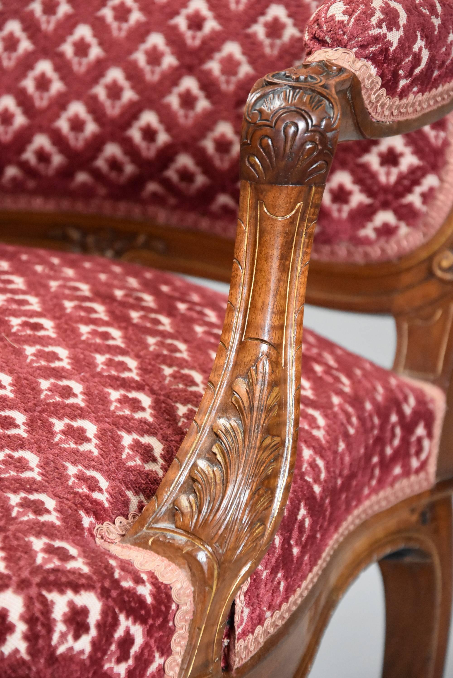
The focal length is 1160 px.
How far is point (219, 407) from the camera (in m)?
0.647
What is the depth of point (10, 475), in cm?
61.5
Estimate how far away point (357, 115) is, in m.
0.684
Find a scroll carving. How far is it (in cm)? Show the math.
Position in the image: (236, 470)
Endpoints: (215, 550), (267, 359)
Size in pixels = √((267 − 215)² + (550 − 359)²) = 198 px
Real size ≈ 11.0 cm
Depth = focal length × real size / size in pixels = 1160 × 11.0 / 198 = 64.4 cm
